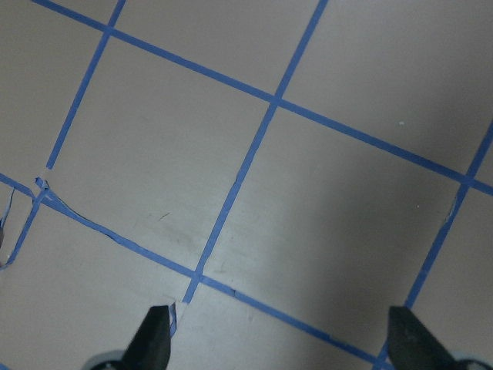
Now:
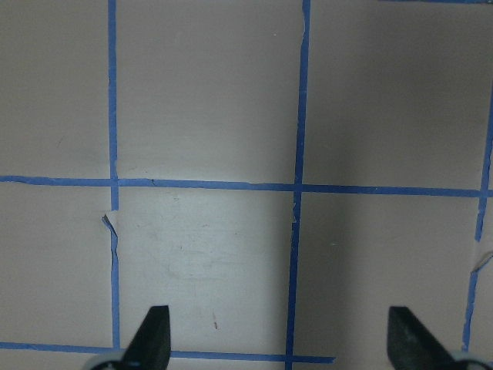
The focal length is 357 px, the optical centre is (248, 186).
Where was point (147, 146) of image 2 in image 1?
[244, 256]
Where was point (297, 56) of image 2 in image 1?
[431, 235]
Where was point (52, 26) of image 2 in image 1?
[204, 110]
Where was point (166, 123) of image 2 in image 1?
[271, 243]
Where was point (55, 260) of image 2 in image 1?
[108, 324]
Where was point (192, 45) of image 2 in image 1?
[329, 182]
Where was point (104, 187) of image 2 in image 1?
[184, 277]
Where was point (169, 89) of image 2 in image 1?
[288, 212]
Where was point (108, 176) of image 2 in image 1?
[193, 268]
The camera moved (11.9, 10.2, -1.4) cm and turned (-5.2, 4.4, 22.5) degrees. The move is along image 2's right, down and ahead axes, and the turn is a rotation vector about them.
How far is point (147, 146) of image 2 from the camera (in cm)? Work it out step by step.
Same point in image 1: (244, 256)
Lens distortion: small
With the camera's turn undone = (244, 256) rotated by (5.2, -4.4, -22.5) degrees = (238, 225)
Disparity in x = 238 − 147 = 91 px
Pixels from centre = 238 − 248 = -10 px
Depth = (focal length × move right − pixels from centre × move ahead) / disparity = (357 × 11.9 − (-10) × (-1.4)) / 91 = (4248.3 − 14) / 91 = 4234.3 / 91 = 46.5 cm
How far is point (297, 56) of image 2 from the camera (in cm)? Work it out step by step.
Same point in image 1: (431, 235)
Lens distortion: small
With the camera's turn undone = (431, 235) rotated by (5.2, -4.4, -22.5) degrees = (397, 136)
Disparity in x = 397 − 297 = 100 px
Pixels from centre = 397 − 248 = 149 px
Depth = (focal length × move right − pixels from centre × move ahead) / disparity = (357 × 11.9 − 149 × (-1.4)) / 100 = (4248.3 − (-208.6)) / 100 = 4456.9 / 100 = 44.6 cm
